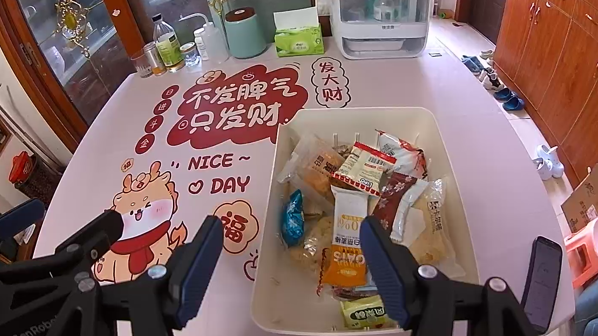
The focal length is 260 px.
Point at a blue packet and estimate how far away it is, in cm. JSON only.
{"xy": [293, 216], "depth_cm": 33.1}
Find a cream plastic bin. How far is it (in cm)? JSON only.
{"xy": [286, 304], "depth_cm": 29.4}
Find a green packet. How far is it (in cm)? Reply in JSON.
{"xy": [305, 40], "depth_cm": 65.1}
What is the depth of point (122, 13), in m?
0.649
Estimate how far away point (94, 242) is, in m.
0.098
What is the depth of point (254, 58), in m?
0.717
